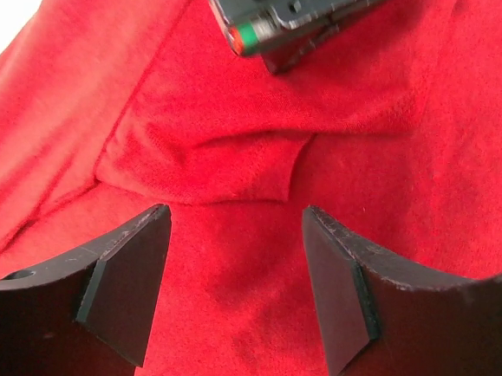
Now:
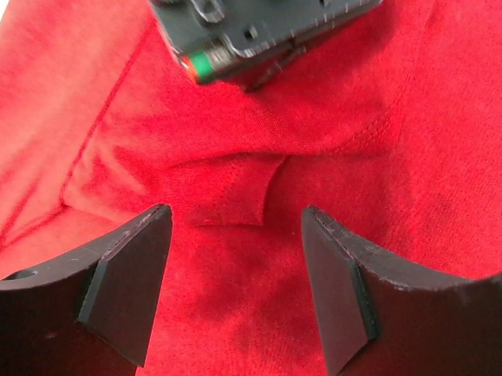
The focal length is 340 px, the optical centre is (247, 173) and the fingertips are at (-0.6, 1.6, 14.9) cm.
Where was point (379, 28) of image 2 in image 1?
[407, 11]
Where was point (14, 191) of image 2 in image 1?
[51, 165]
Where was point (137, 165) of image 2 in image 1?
[168, 142]
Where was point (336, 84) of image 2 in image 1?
[364, 65]
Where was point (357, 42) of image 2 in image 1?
[386, 24]
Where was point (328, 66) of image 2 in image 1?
[357, 47]
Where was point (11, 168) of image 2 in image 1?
[48, 143]
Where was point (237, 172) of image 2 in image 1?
[264, 150]
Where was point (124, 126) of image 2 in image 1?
[156, 105]
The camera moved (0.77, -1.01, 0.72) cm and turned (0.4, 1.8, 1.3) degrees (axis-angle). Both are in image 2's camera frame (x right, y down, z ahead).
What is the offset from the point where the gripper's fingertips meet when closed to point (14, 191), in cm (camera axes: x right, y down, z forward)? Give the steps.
Match in image 1: (51, 165)
Lens distortion: small, but the parallax is too slight for a reliable depth
Depth ≈ 18.2 cm
Right of the camera ≈ -12.7 cm
Down from the camera ≈ 0.9 cm
Offset = (right, down, depth) − fingertips = (-12.7, 0.9, 18.2) − (-0.6, 1.6, 14.9) = (-12.1, -0.7, 3.3) cm
Between the fingers? no
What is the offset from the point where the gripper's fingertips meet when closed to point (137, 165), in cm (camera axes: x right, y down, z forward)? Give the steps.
Match in image 1: (168, 142)
Lens distortion: small
With the camera's turn undone = (168, 142) rotated by (-0.4, -1.8, -1.3) degrees = (156, 146)
Shift in x = 156 − 137 = 19 px
Pixels from centre = 156 − 247 = -91 px
Depth = (focal length × move right − pixels from centre × move ahead) ÷ shift = (340 × 0.77 − (-91) × 0.72) ÷ 19 = (261.8 − (-65.52)) ÷ 19 = 327.32 ÷ 19 = 17.2 cm
Right of the camera = (x − centre x) × depth ÷ focal length = (137 − 247) × 17.2 ÷ 340 = -5.6 cm
Down from the camera = (y − centre y) × depth ÷ focal length = (165 − 173) × 17.2 ÷ 340 = -0.4 cm
Offset = (right, down, depth) − fingertips = (-5.6, -0.4, 17.2) − (-0.6, 1.6, 14.9) = (-5.0, -2.0, 2.3) cm
Between the fingers? no
